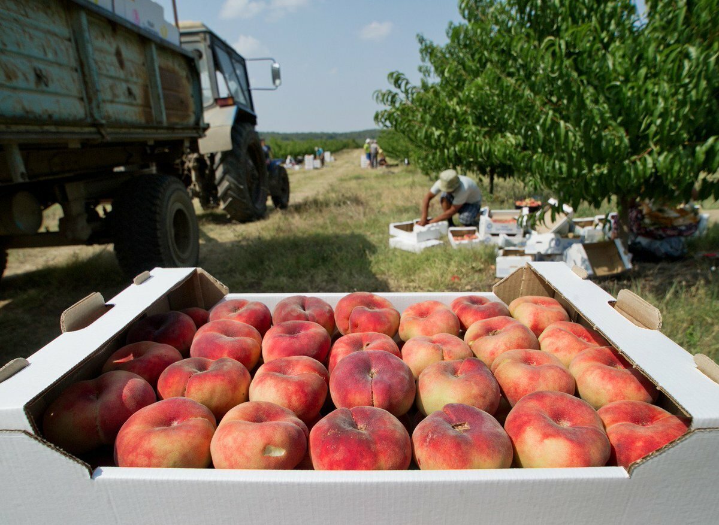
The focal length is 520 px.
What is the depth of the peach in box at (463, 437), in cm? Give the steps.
Edge pixels: (412, 441), (510, 439)
Actual span ≈ 7.1 cm
Span in pixels = √((510 - 412)² + (441 - 439)²) = 98 px
Distance from the camera = focal length · actual span / span in pixels = 520 · 7.1 / 98 = 37.7 cm
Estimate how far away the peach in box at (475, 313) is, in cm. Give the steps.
Edge pixels: (459, 321), (506, 305)
Actual span ≈ 5.6 cm
Span in pixels = √((506 - 459)² + (321 - 305)²) = 50 px
Distance from the camera = focal length · actual span / span in pixels = 520 · 5.6 / 50 = 58.2 cm
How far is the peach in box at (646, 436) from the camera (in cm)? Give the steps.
Edge pixels: (612, 461), (684, 419)
Actual span ≈ 6.2 cm
Span in pixels = √((684 - 612)² + (461 - 419)²) = 83 px
Distance from the camera = focal length · actual span / span in pixels = 520 · 6.2 / 83 = 38.8 cm
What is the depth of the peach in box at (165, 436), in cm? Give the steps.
Edge pixels: (118, 433), (214, 433)
Actual span ≈ 7.1 cm
Span in pixels = 214 - 118 = 96 px
Distance from the camera = focal length · actual span / span in pixels = 520 · 7.1 / 96 = 38.5 cm
